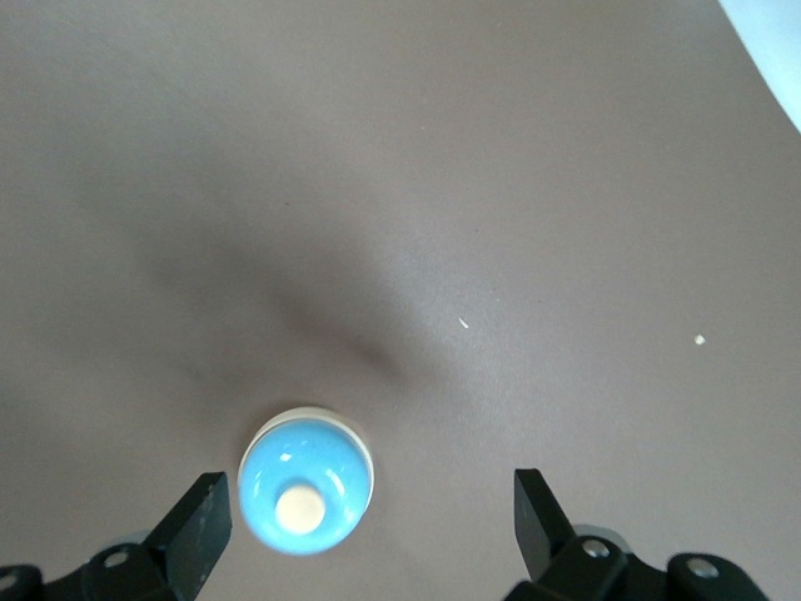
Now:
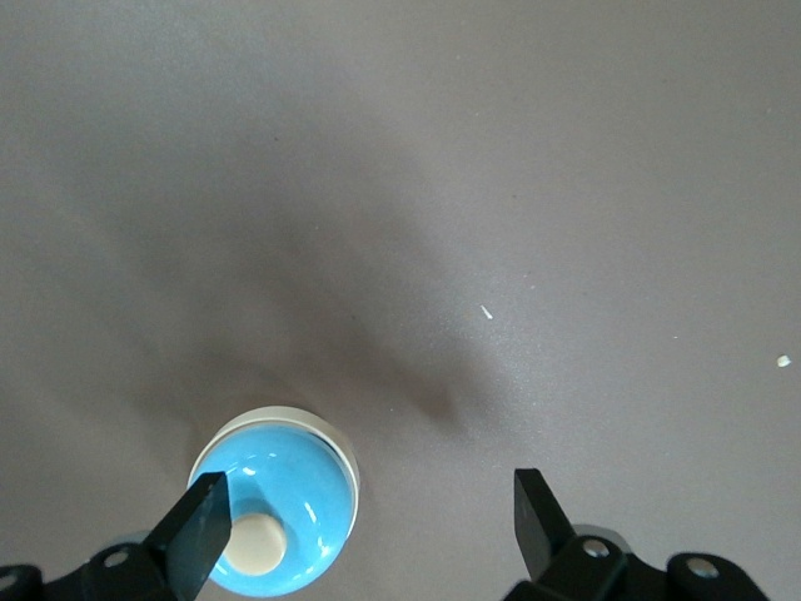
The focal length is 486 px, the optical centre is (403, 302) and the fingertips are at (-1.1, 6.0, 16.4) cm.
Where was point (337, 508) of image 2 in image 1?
[358, 481]
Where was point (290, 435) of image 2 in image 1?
[315, 427]
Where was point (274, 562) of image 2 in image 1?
[317, 522]
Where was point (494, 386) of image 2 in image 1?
[475, 380]
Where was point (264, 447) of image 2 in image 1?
[297, 438]
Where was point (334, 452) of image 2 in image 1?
[351, 438]
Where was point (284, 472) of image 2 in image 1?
[315, 455]
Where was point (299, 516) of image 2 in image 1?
[331, 487]
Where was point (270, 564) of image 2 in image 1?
[314, 523]
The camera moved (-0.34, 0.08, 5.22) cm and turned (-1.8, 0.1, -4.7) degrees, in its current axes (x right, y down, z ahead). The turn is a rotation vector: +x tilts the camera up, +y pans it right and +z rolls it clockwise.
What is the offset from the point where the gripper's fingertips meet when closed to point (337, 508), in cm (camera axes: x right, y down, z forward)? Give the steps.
Match in image 1: (358, 481)
Lens distortion: small
Corrected for the turn = (358, 481) rotated by (1.8, -0.1, 4.7) degrees = (344, 460)
Disparity in y = 460 − 508 = -48 px
Pixels from centre = 460 − 302 = 158 px
Depth = (focal length × move down − pixels from centre × move ahead) / disparity = (486 × 0.08 − 158 × 5.22) / (-48) = (38.88 − 824.76) / (-48) = -785.88 / (-48) = 16.4 cm
Right of the camera = (x − centre x) × depth / focal length = (337 − 403) × 16.4 / 486 = -2.2 cm
Down from the camera = (y − centre y) × depth / focal length = (508 − 302) × 16.4 / 486 = 7.0 cm
From the fingertips = (right, down, depth) − fingertips = (-2.2, 7.0, 16.4) − (-1.1, 6.0, 16.4) = (-1.1, 1.0, 0.0) cm
If I closed now, would that point be between the fingertips? maybe
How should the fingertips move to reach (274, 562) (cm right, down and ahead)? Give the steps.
Match in image 1: (317, 522)
Lens distortion: small
Corrected for the turn = (317, 522) rotated by (1.8, -0.1, 4.7) degrees = (300, 496)
Disparity in y = 496 − 562 = -66 px
Pixels from centre = 496 − 302 = 194 px
Depth = (focal length × move down − pixels from centre × move ahead) / disparity = (486 × 0.08 − 194 × 5.22) / (-66) = (38.88 − 1012.68) / (-66) = -973.8 / (-66) = 14.8 cm
Right of the camera = (x − centre x) × depth / focal length = (274 − 403) × 14.8 / 486 = -3.9 cm
Down from the camera = (y − centre y) × depth / focal length = (562 − 302) × 14.8 / 486 = 7.9 cm
From the fingertips = (right, down, depth) − fingertips = (-3.9, 7.9, 14.8) − (-1.1, 6.0, 16.4) = (-2.8, 1.9, -1.6) cm
If I closed now, would that point be between the fingertips? maybe
